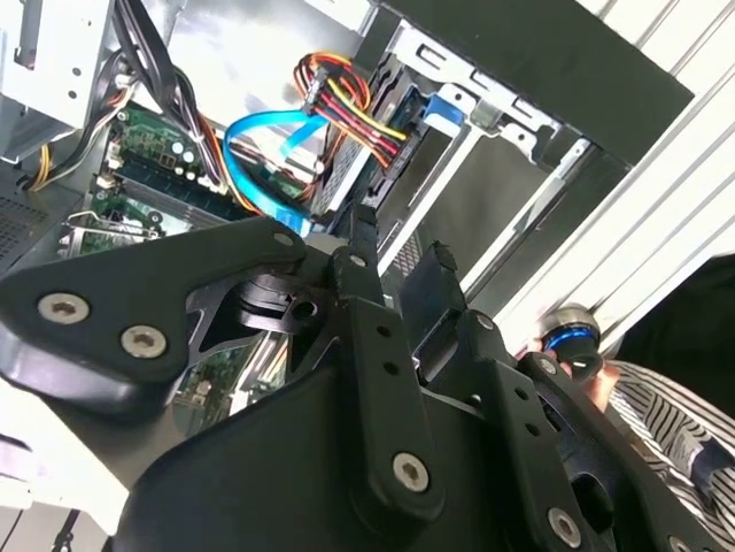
Prompt: Quick one: the spot at pixel (244, 375) or the spot at pixel (590, 152), which is farther out from the camera? Use a full sentence.
Response: When the spot at pixel (590, 152) and the spot at pixel (244, 375) are compared by camera distance, the farther is the spot at pixel (244, 375).

Prompt: Pick the nearer of the spot at pixel (497, 132) and the spot at pixel (60, 460). Use a full sentence.
Response: Looking at the spot at pixel (497, 132) and the spot at pixel (60, 460), the camera sits closer to the spot at pixel (60, 460).

Prompt: Give me the range from the camera to the spot at pixel (585, 100). I need it in inches. Use a full sentence.
Response: The spot at pixel (585, 100) lies at roughly 7.2in from the camera.

